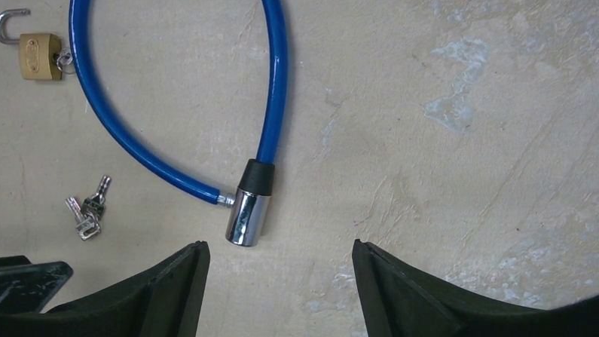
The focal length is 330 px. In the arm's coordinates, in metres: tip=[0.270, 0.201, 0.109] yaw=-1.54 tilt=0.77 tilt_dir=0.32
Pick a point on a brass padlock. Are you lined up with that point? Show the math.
Brass padlock: pixel (38, 44)
Going straight down, the gripper lands at: (317, 210)
Gap right in the image ≈ -0.228 m
Gap up in the image ≈ 0.131 m
Image right, in the arm's axes = (cos(yaw), sin(yaw)) = (cos(-1.54), sin(-1.54)) = (0.031, -1.000)
Image up, in the arm's axes = (-sin(yaw), cos(yaw)) = (1.000, 0.031)
Move = gap right * image right + gap up * image up = -0.228 * (0.031, -1.000) + 0.131 * (1.000, 0.031) = (0.124, 0.232) m
Goal = tip + move = (0.270, 0.201) + (0.124, 0.232) = (0.394, 0.433) m
Length of the move = sqrt(0.124^2 + 0.232^2) = 0.263 m
Lined up (within 0.02 m)? 0.263 >= 0.02, so no
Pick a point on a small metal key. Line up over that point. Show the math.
Small metal key: pixel (87, 225)
Going straight down, the gripper lands at: (317, 210)
Gap right in the image ≈ -0.203 m
Gap up in the image ≈ -0.021 m
Image right, in the arm's axes = (cos(yaw), sin(yaw)) = (cos(-1.54), sin(-1.54)) = (0.031, -1.000)
Image up, in the arm's axes = (-sin(yaw), cos(yaw)) = (1.000, 0.031)
Move = gap right * image right + gap up * image up = -0.203 * (0.031, -1.000) + (-0.021) * (1.000, 0.031) = (-0.027, 0.202) m
Goal = tip + move = (0.270, 0.201) + (-0.027, 0.202) = (0.243, 0.403) m
Length of the move = sqrt((-0.027)^2 + 0.202^2) = 0.204 m
Already lined up (within 0.02 m)? 0.204 >= 0.02, so no
